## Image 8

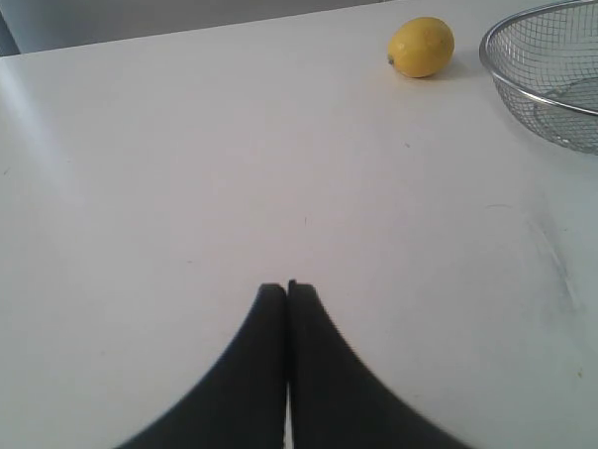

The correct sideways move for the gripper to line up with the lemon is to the right.
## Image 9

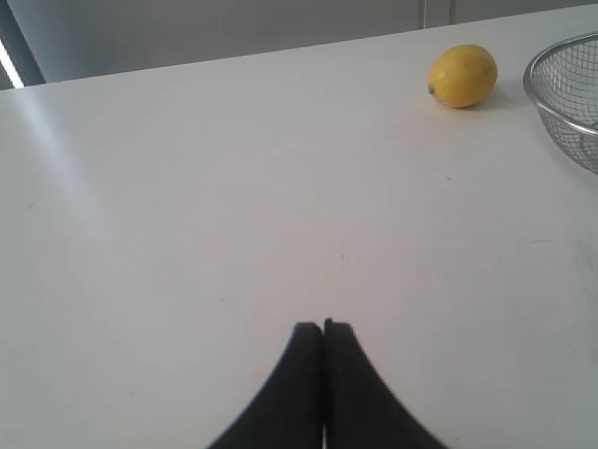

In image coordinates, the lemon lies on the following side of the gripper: right.
